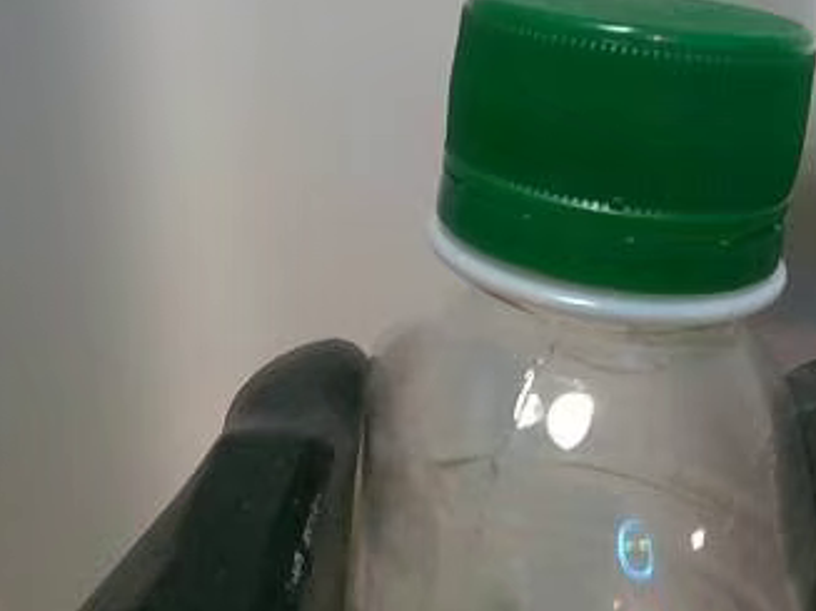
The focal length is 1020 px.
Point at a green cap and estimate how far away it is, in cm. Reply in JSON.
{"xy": [625, 138], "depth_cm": 6.8}
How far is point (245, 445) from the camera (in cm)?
7.5
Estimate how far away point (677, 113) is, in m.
0.067
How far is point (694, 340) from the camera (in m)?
0.081
